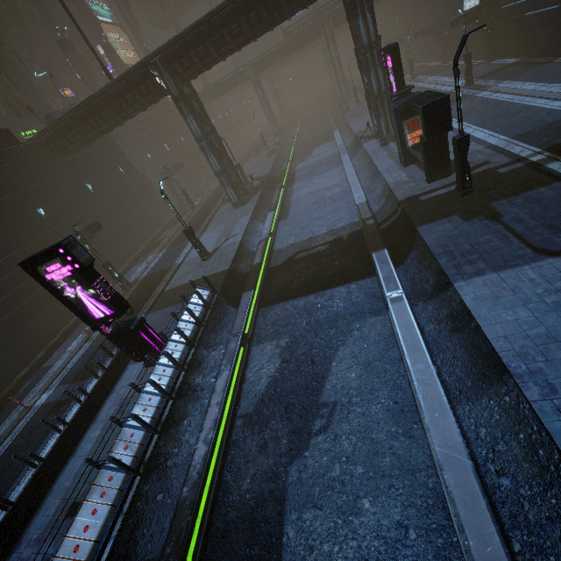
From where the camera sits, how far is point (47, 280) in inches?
395

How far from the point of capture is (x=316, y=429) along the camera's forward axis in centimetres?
824

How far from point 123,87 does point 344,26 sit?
195 feet

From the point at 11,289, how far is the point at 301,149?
35.4 m

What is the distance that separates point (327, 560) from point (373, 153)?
75.7ft

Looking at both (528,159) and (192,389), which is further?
(528,159)

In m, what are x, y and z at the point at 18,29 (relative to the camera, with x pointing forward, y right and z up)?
(38.09, -35.53, 34.11)

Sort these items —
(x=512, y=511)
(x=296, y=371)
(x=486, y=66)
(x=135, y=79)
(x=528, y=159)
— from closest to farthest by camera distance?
1. (x=512, y=511)
2. (x=296, y=371)
3. (x=528, y=159)
4. (x=135, y=79)
5. (x=486, y=66)

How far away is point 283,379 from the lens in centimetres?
1012

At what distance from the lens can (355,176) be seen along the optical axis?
20.6 m

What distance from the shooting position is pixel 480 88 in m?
22.7

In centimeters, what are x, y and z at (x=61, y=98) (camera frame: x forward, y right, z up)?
(4028, -3141, 2612)

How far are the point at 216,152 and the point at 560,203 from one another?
2193cm

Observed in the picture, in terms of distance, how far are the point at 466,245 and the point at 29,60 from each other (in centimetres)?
5598

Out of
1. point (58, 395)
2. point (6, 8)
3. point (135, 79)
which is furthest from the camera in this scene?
point (6, 8)

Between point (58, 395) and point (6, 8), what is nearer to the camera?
point (58, 395)

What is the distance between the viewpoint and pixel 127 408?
427 inches

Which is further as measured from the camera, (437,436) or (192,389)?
(192,389)

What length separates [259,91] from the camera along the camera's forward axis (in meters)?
49.9

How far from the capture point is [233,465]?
8.46 meters

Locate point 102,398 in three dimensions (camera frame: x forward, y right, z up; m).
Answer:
(11.84, -7.49, -4.97)

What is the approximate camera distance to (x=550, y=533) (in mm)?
4820

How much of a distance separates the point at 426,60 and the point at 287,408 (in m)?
58.4
